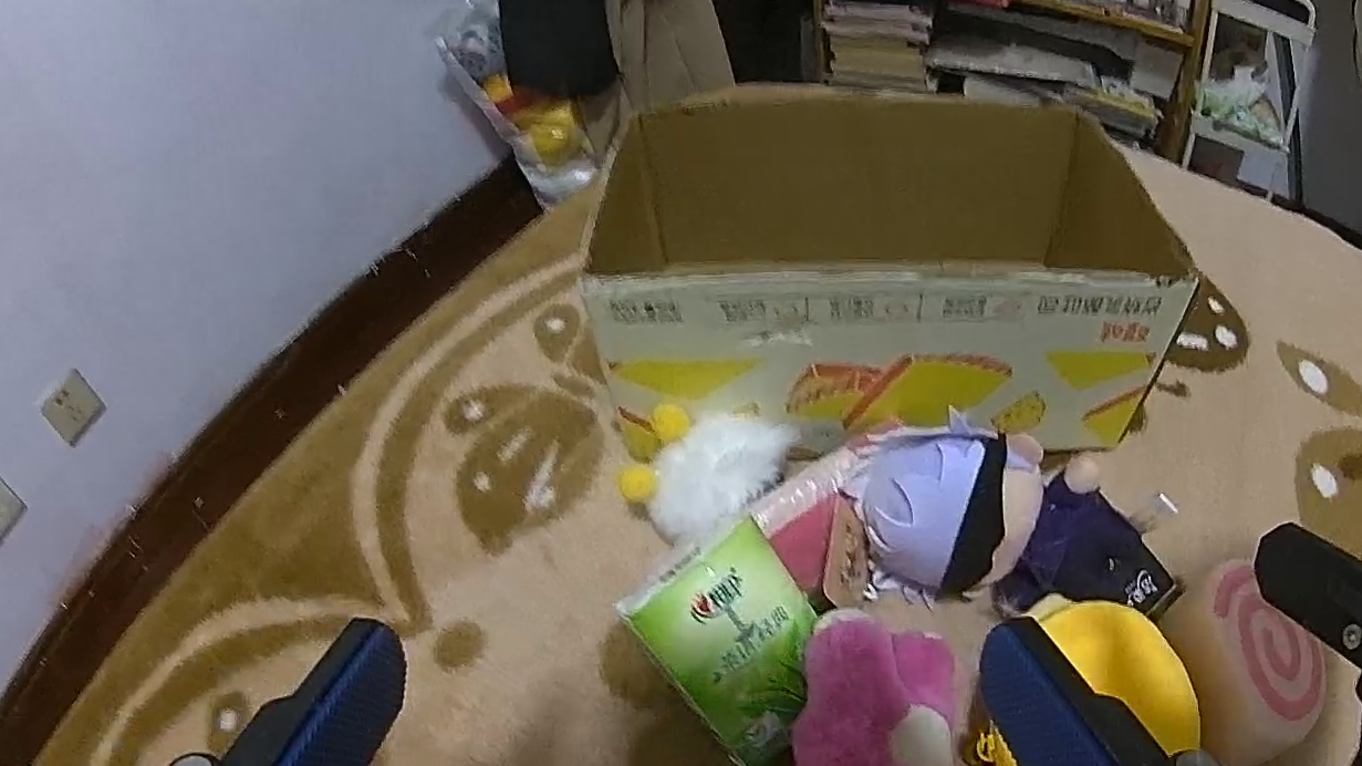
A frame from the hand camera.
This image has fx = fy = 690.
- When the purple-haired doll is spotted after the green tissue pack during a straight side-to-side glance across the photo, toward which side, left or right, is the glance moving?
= right
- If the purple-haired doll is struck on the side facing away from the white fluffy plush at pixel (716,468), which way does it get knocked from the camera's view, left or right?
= left
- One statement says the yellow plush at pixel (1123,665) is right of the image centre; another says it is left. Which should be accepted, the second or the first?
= the first
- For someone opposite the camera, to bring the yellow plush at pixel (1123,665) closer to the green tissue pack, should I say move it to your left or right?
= right
